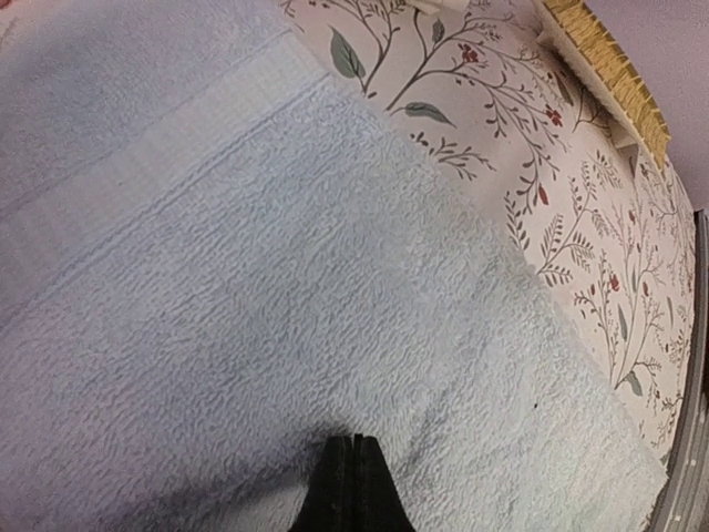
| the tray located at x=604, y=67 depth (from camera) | 284 millimetres |
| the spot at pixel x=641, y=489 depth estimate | 148 millimetres |
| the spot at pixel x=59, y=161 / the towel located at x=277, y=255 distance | 66 millimetres |
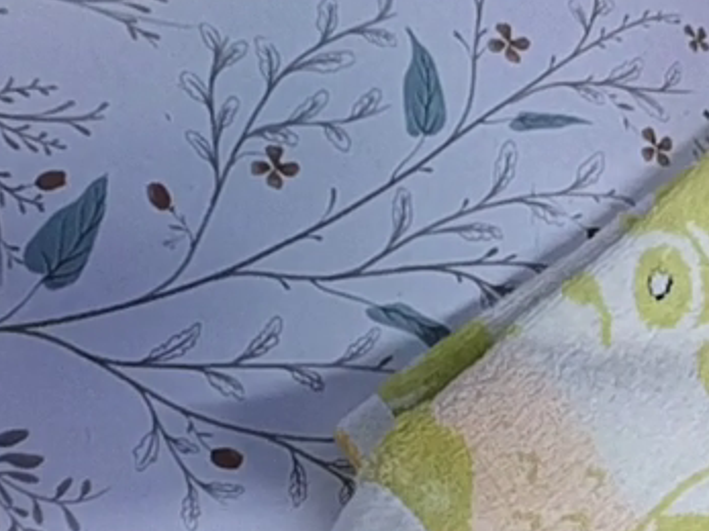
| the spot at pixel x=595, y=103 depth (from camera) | 217 millimetres |
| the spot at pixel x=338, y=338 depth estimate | 188 millimetres |
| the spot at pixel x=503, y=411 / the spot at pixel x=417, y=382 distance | 25 millimetres |
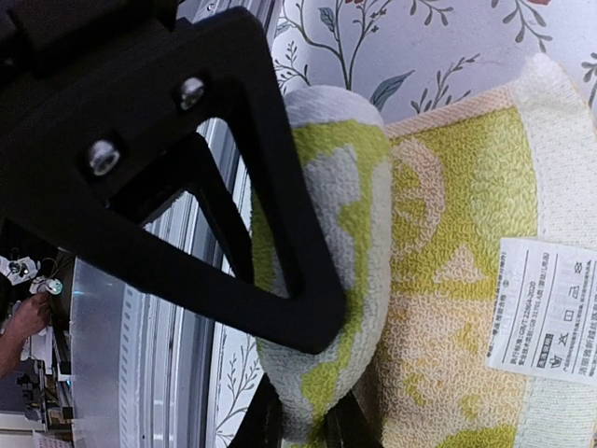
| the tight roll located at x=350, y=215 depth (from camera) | 75 millimetres |
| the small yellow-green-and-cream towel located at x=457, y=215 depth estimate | 90 millimetres |
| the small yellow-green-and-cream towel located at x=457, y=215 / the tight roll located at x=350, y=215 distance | 40 millimetres |
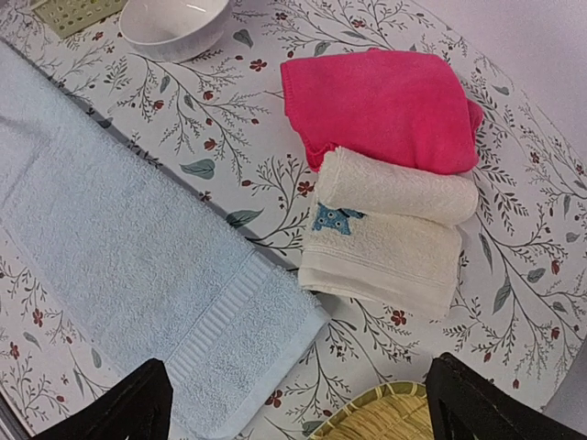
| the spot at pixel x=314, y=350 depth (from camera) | 242 millimetres |
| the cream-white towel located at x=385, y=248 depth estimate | 240 millimetres |
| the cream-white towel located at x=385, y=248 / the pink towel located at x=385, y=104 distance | 115 millimetres |
